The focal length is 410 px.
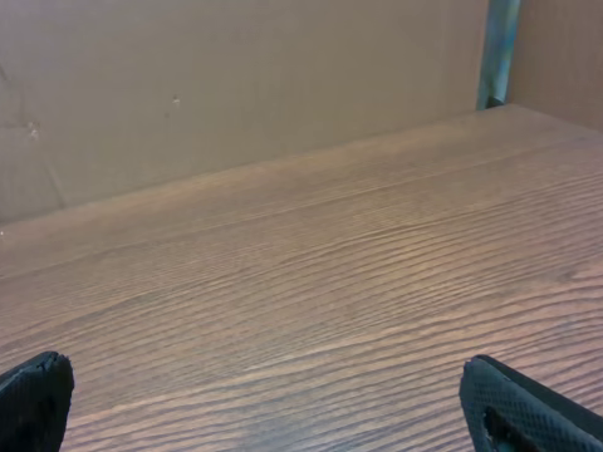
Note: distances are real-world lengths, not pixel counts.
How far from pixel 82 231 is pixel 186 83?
239mm

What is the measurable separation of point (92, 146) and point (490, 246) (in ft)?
1.654

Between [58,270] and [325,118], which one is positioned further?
[325,118]

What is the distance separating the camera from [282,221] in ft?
1.525

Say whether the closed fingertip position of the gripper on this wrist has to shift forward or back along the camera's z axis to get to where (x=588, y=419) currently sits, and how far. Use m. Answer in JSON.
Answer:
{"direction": "back", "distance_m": 0.028}

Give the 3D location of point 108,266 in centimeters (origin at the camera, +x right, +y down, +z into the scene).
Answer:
(-20.9, 4.4, 42.4)

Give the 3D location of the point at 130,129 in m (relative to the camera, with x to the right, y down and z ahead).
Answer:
(-0.238, -0.133, 0.546)

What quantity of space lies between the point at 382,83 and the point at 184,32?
0.296 metres

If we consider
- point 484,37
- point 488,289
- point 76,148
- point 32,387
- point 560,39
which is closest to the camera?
point 32,387

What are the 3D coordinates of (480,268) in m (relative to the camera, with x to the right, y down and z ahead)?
(0.154, 0.036, 0.365)

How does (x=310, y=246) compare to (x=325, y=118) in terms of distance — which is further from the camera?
(x=325, y=118)

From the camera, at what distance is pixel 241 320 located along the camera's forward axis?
337 mm

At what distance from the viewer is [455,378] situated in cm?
27.5

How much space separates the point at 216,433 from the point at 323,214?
0.894 feet

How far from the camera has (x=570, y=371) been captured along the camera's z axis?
0.273m

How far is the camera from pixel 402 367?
286 millimetres

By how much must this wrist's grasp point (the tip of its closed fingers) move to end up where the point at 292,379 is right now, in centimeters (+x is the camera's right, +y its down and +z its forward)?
(0.1, 7.3, 19.0)

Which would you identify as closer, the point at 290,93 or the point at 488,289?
the point at 488,289

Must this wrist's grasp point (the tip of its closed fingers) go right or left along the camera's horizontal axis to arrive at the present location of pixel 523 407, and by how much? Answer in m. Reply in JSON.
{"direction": "right", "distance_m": 0.047}

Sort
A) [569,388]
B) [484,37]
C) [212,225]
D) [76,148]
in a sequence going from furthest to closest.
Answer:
[484,37]
[76,148]
[212,225]
[569,388]

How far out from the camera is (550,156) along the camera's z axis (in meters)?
0.531

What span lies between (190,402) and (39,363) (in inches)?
8.60

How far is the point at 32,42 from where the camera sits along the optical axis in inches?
18.19

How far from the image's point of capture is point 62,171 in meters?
0.544

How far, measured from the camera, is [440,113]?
676mm

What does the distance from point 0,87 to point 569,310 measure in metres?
0.639

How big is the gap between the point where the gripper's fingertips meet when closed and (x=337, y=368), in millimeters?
208
